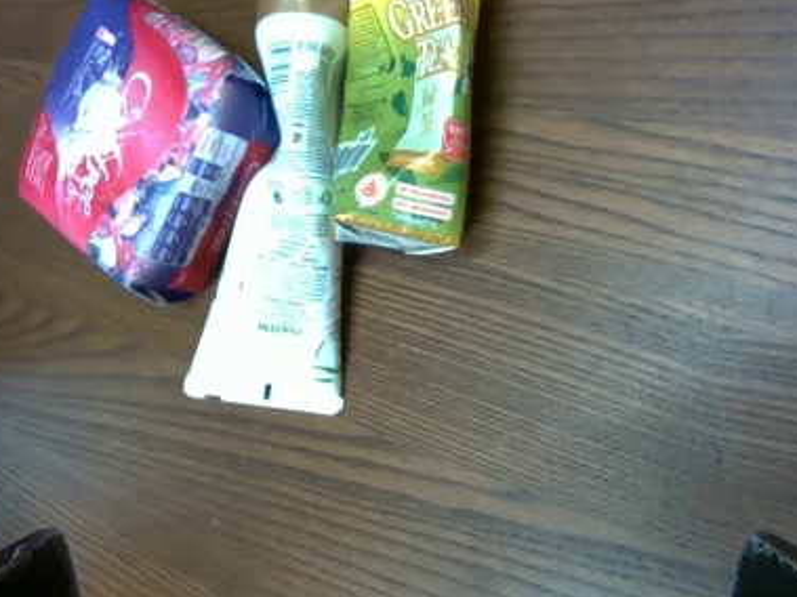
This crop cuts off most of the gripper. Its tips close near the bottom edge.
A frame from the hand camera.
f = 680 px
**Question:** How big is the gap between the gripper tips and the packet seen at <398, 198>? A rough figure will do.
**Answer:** Roughly 0.20 metres.

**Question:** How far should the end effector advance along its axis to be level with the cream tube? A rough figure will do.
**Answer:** Around 0.22 metres forward.

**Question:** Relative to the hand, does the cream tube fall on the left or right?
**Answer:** The cream tube? left.

